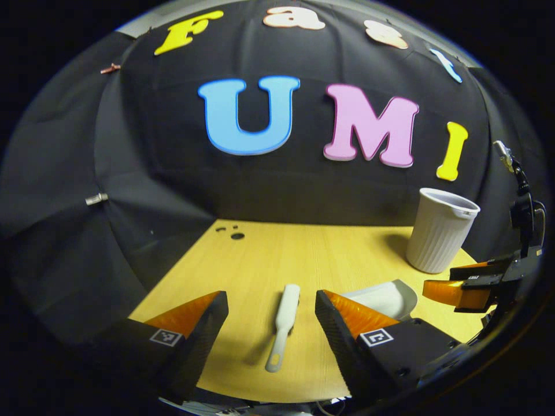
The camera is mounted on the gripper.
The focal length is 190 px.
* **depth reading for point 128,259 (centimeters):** 55.4
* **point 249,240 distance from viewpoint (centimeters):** 66.9
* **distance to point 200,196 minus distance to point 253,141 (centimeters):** 13.0
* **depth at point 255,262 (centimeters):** 54.1
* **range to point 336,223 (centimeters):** 73.8
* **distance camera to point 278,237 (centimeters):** 68.3
